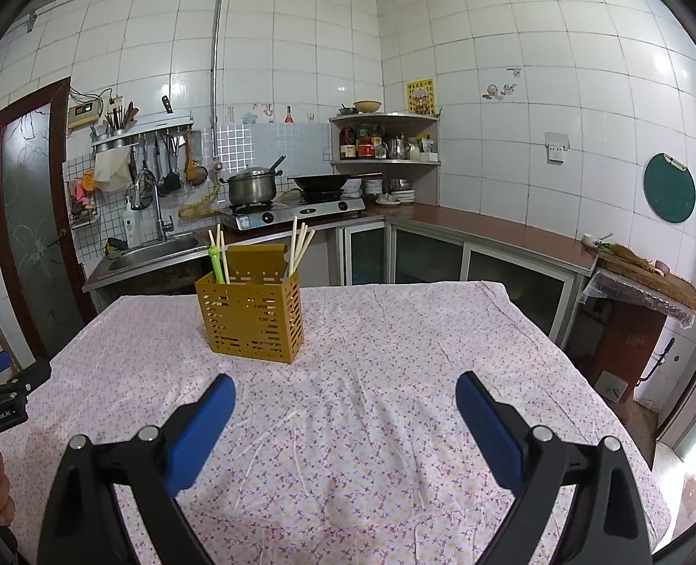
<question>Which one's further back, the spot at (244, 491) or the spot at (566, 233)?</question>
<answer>spot at (566, 233)</answer>
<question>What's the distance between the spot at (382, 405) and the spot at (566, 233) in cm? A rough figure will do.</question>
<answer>153</answer>
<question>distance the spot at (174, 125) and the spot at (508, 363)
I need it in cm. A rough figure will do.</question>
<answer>169</answer>
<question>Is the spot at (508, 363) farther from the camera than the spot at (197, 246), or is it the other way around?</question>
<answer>spot at (197, 246)</answer>
